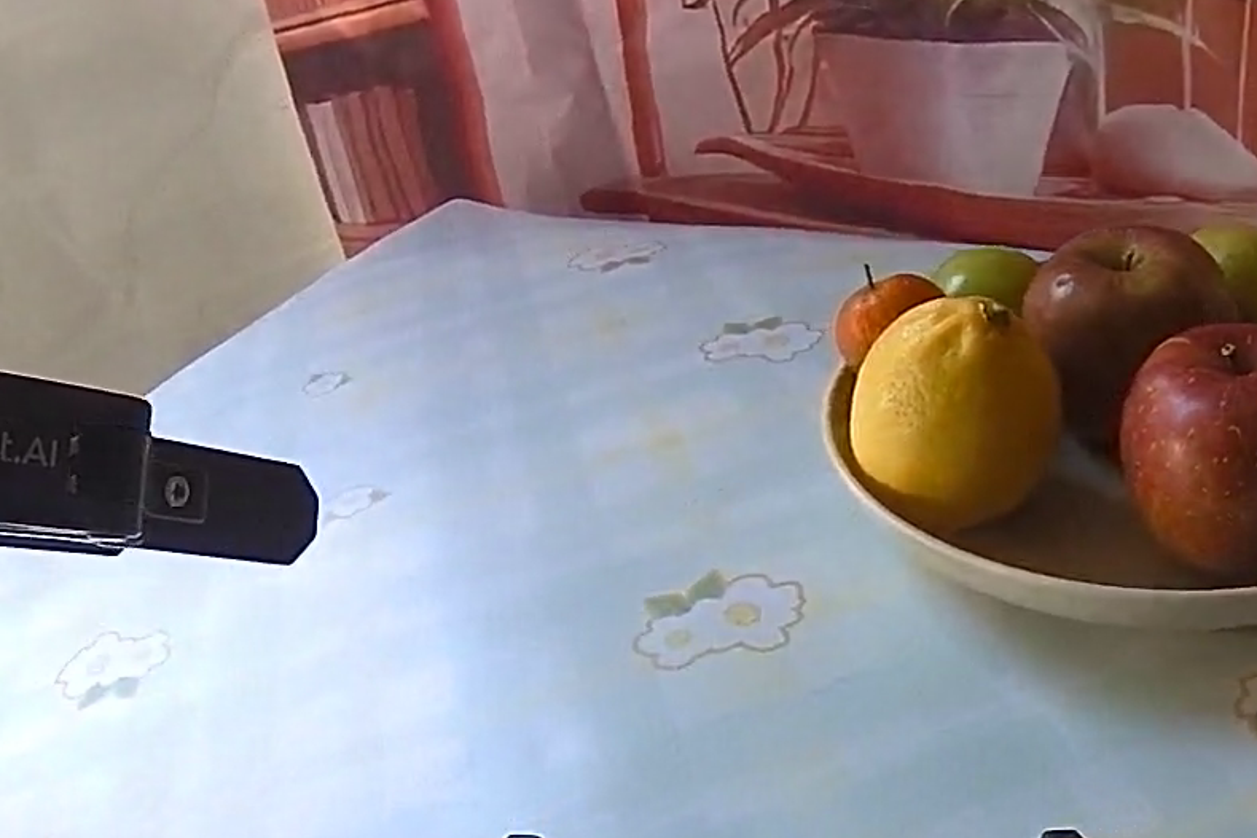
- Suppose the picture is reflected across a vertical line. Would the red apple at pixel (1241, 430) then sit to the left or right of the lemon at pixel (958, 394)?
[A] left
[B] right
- [A] left
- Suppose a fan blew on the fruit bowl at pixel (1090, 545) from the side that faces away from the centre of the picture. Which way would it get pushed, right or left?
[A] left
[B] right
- [A] left
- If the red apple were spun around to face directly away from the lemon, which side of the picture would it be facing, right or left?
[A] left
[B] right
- [B] right
